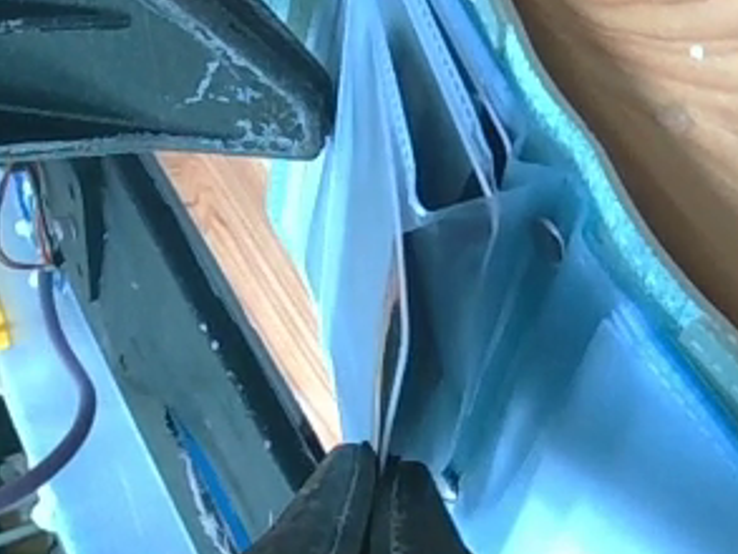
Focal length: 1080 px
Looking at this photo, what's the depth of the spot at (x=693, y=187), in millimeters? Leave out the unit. 122
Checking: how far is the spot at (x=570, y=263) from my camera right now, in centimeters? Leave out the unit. 13.6
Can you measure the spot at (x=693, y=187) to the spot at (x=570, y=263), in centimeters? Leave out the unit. 2.0
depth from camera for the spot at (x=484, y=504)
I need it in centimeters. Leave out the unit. 16.9
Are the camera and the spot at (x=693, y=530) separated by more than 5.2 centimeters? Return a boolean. True
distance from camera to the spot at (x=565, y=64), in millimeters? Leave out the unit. 137
